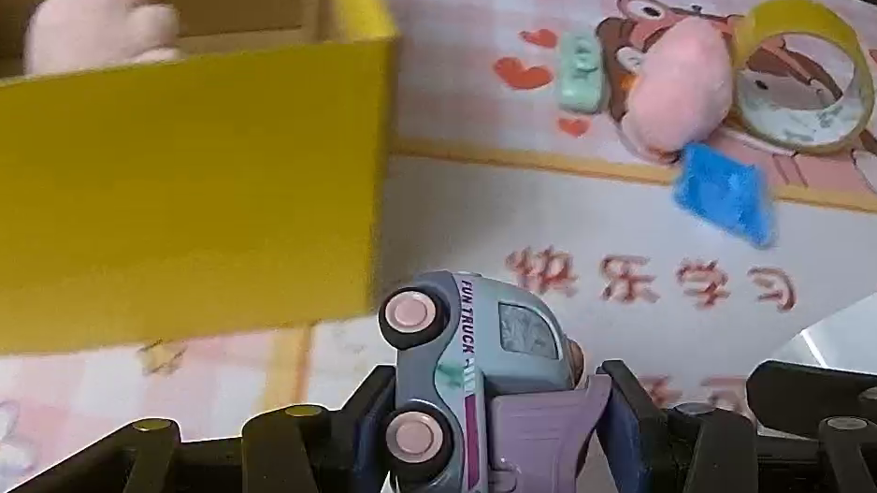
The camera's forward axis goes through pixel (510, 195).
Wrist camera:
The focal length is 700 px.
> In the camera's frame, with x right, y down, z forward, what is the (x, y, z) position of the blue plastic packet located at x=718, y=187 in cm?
[10.1, -1.1, 32.2]
